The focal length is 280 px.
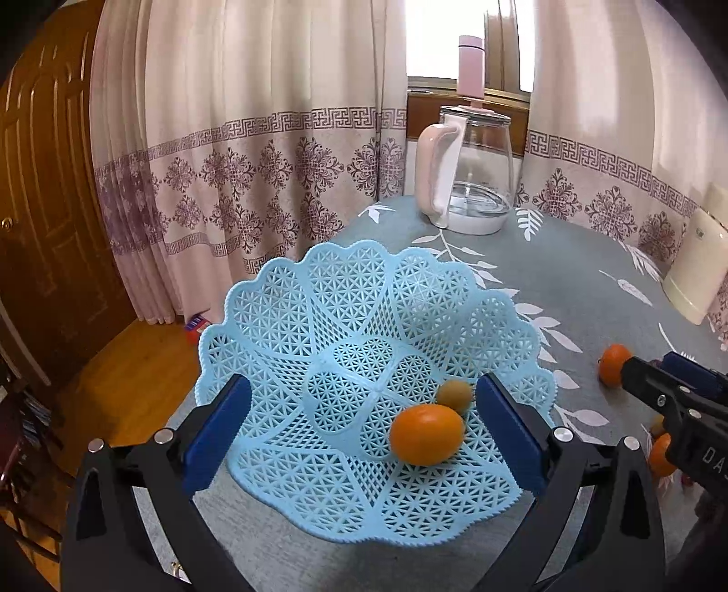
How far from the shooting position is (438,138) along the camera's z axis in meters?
0.304

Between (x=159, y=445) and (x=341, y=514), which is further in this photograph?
(x=341, y=514)

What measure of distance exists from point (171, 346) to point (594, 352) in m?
1.530

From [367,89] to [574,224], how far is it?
1.703ft

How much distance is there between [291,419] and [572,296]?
335 mm

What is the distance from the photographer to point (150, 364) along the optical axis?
1.061 metres

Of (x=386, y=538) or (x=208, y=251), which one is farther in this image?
(x=208, y=251)

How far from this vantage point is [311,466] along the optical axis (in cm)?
13.5

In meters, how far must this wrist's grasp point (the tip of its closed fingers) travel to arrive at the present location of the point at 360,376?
0.070

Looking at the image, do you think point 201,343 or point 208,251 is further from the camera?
point 208,251

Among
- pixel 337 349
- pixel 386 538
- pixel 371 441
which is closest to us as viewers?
pixel 386 538

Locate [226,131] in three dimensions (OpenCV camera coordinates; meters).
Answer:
(-0.347, -0.430, 0.568)

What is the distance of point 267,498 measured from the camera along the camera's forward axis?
0.086 meters

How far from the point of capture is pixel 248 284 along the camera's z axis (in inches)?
7.19

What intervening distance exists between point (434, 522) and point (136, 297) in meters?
1.603

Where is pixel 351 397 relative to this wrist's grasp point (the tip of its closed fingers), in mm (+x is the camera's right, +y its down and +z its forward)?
(-6, 33, 53)

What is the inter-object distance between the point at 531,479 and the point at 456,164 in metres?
0.382

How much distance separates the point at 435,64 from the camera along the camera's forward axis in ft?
1.808

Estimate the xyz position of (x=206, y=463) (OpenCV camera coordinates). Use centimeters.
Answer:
(-4.8, 5.2, 6.7)

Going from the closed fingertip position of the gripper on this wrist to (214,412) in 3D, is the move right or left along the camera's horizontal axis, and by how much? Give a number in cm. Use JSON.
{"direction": "left", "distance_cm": 4.9}

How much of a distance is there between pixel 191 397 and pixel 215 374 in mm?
82

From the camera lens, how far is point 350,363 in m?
0.206

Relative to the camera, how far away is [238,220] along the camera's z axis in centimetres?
71.5

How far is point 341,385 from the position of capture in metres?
0.191

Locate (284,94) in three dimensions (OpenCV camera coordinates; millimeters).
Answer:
(-179, -478, 510)

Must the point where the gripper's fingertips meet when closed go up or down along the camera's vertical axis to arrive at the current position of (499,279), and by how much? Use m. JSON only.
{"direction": "up", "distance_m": 0.057}

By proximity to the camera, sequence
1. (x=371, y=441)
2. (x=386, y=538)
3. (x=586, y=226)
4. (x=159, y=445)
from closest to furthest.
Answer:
(x=159, y=445)
(x=386, y=538)
(x=371, y=441)
(x=586, y=226)
